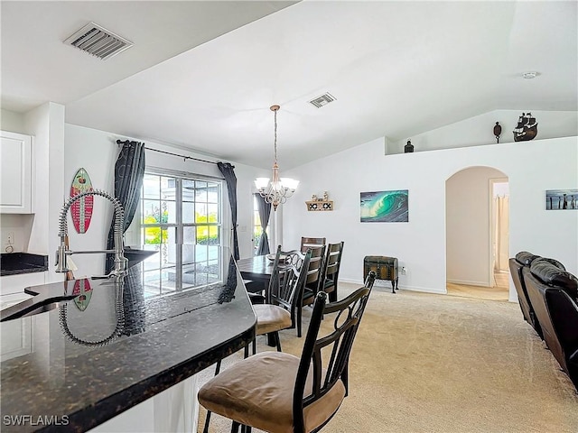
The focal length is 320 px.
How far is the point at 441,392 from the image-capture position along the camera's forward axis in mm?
2334

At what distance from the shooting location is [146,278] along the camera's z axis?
1570 mm

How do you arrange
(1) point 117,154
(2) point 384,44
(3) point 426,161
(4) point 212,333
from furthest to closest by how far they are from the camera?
(3) point 426,161 → (1) point 117,154 → (2) point 384,44 → (4) point 212,333

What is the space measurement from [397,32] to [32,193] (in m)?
3.72

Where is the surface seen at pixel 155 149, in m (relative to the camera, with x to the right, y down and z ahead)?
(-1.96, -0.99, 4.70)

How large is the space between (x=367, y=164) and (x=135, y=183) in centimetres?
418

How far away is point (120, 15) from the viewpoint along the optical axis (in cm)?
183

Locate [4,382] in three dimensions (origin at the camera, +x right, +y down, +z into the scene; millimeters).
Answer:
(-453, 265, 507)

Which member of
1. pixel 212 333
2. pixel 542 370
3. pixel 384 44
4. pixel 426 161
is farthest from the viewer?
pixel 426 161

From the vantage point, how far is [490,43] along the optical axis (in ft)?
11.2

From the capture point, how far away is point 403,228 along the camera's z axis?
593 cm

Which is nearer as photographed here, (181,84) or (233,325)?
(233,325)

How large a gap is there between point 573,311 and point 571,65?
3.24m

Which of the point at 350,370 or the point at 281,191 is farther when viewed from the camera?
the point at 281,191

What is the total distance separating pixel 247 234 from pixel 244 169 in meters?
1.33

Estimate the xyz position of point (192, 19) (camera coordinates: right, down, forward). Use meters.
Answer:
(-0.57, -1.17, 1.88)

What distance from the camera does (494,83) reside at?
4453 mm

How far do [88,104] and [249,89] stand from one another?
5.66 feet

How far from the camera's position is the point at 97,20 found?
1.85 m

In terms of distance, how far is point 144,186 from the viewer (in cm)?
460

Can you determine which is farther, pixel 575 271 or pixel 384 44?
pixel 575 271

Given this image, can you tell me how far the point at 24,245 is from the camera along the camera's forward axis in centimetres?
303

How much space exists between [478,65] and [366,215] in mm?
3128
